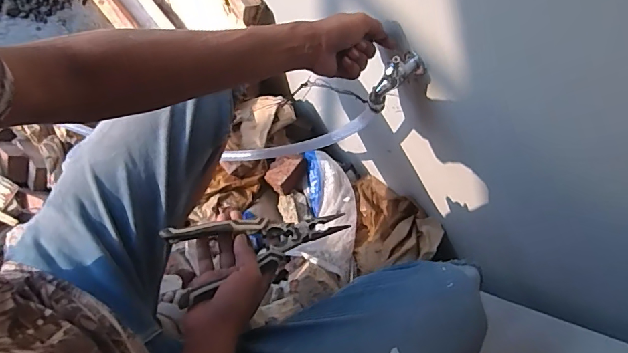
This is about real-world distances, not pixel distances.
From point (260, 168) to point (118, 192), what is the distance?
452mm

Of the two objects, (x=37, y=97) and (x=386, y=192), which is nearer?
(x=37, y=97)

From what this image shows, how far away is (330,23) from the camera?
493 mm

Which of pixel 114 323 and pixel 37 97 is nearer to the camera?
pixel 37 97

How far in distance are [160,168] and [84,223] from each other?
10.5 cm

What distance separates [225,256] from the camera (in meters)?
0.51

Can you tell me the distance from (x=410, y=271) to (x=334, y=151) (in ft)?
2.14

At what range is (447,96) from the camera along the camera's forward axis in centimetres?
55.2

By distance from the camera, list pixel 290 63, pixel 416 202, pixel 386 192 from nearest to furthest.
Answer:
pixel 290 63 → pixel 416 202 → pixel 386 192

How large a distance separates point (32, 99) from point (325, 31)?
300mm

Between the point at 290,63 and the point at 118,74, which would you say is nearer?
the point at 118,74

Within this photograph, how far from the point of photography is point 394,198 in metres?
0.90

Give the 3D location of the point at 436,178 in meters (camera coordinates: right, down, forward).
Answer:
(0.210, 0.004, 0.722)

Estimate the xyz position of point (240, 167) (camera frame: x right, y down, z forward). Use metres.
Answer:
(-0.161, -0.020, 0.927)

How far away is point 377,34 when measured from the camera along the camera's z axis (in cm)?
55.5

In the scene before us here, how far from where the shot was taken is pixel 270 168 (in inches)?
37.27

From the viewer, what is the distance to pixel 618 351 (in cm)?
51.3

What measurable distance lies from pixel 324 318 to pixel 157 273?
8.89 inches

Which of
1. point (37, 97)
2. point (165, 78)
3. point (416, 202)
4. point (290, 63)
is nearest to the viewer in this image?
point (37, 97)

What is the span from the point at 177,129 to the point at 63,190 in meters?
0.15

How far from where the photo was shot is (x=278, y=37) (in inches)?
18.30

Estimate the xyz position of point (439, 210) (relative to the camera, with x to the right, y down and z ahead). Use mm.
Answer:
(229, 63, 773)

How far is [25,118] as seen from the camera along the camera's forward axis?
1.159 ft
